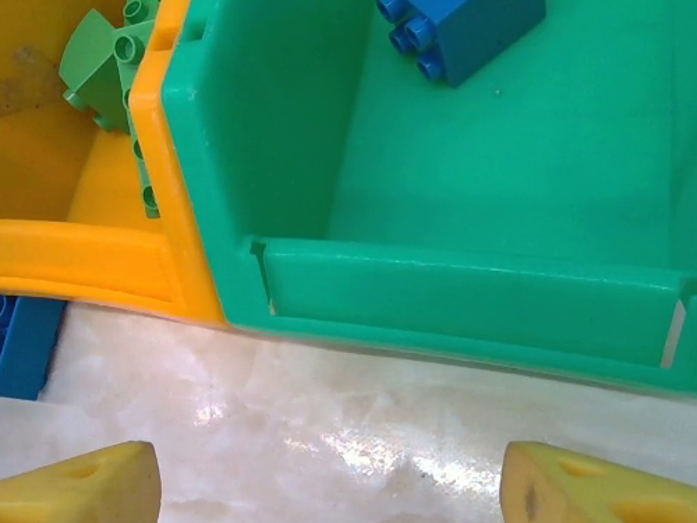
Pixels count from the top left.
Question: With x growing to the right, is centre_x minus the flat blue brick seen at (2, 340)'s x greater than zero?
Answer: yes

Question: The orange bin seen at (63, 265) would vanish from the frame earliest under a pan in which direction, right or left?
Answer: right

